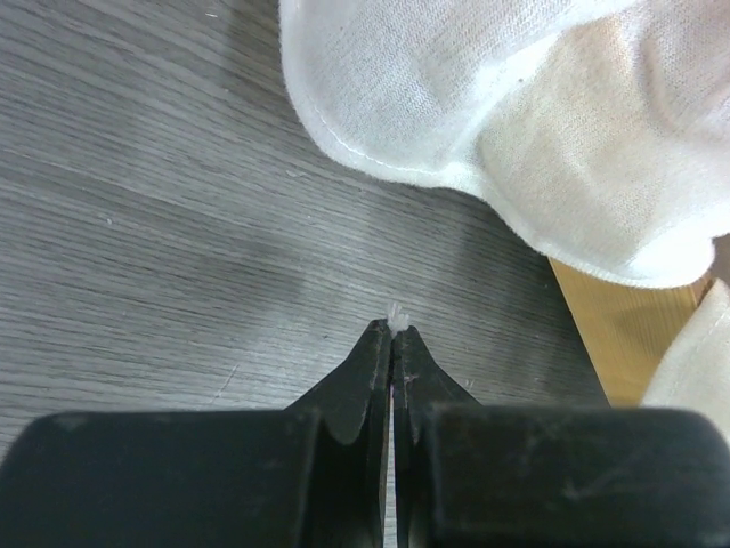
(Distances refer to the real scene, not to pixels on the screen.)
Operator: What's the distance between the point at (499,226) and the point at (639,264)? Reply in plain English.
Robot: As the crow flies, the point at (499,226) to the point at (639,264) is 11.8 centimeters.
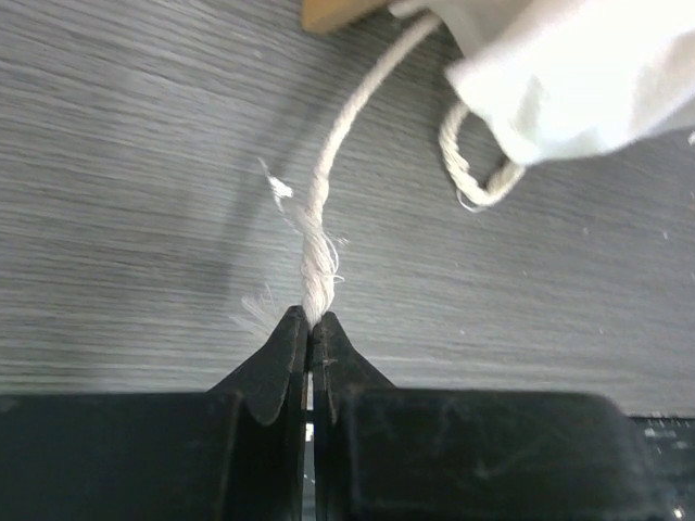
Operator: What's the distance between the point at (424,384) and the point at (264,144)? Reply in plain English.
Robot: As the crow flies, the point at (424,384) to the point at (264,144) is 15.1 centimeters.
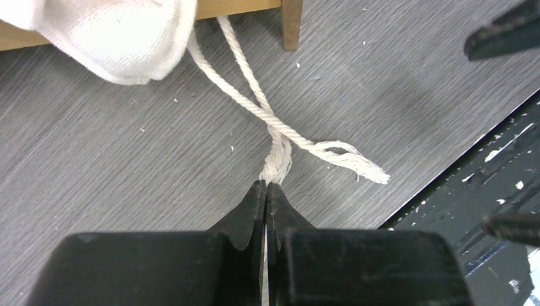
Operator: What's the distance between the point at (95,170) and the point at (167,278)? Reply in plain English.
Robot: As the crow flies, the point at (95,170) to the point at (167,278) is 22.3 centimeters.
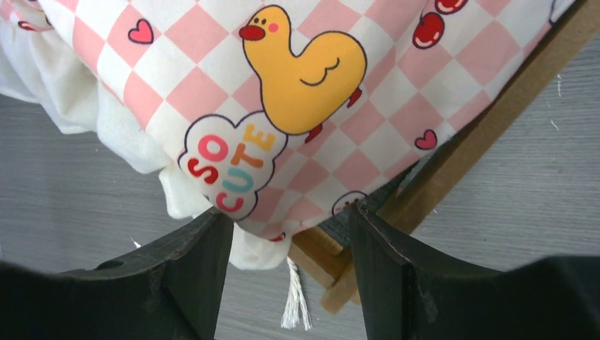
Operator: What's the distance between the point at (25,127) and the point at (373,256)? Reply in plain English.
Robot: As the crow flies, the point at (25,127) to the point at (373,256) is 52.3 centimeters.
